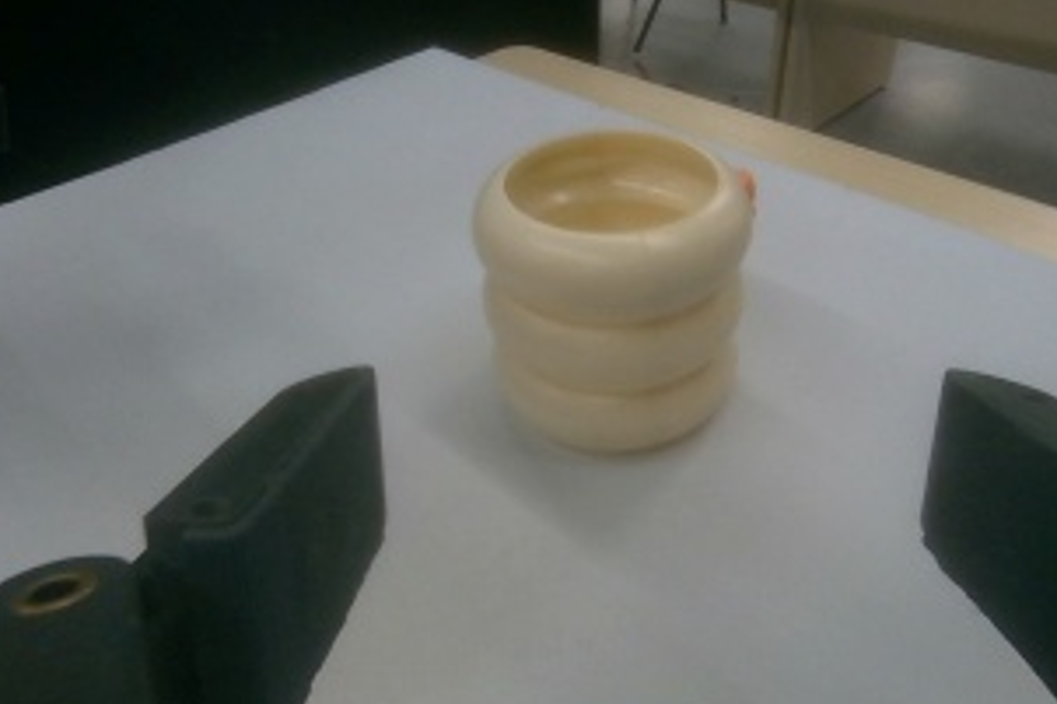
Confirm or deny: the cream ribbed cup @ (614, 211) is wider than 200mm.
No.

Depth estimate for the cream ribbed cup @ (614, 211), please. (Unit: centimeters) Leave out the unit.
31.8

